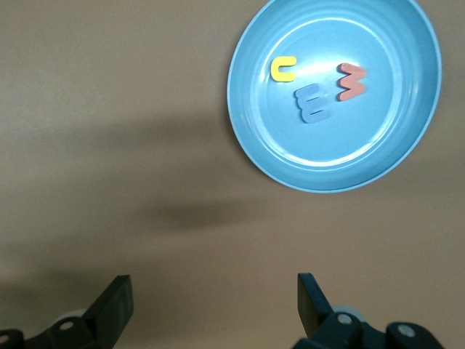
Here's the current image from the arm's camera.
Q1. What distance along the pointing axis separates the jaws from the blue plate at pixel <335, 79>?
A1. Roughly 129 millimeters ahead of the tips.

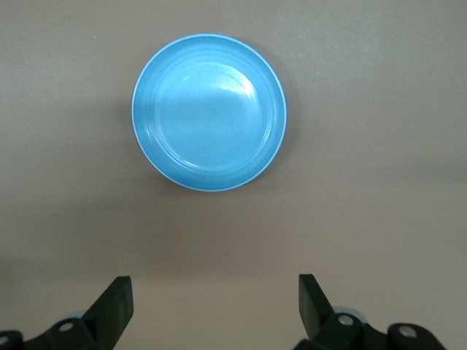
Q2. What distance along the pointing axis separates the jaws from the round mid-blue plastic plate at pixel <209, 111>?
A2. Roughly 225 millimeters ahead of the tips.

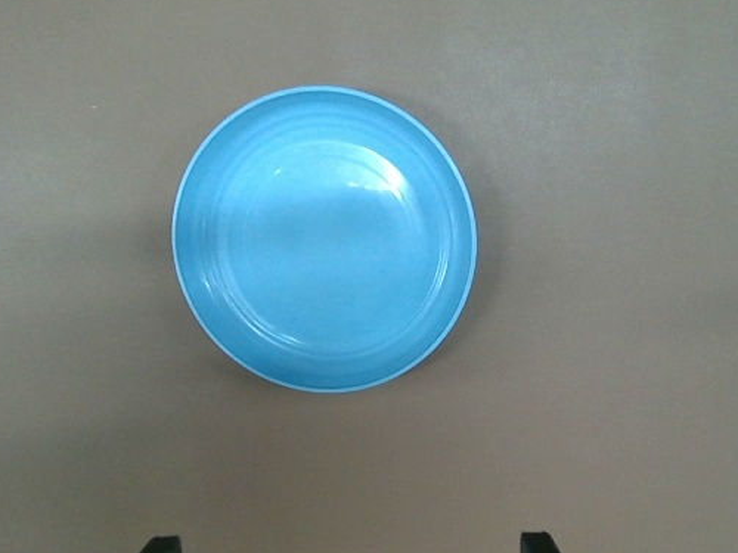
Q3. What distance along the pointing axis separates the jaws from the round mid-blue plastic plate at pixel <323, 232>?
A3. Roughly 234 millimeters ahead of the tips.

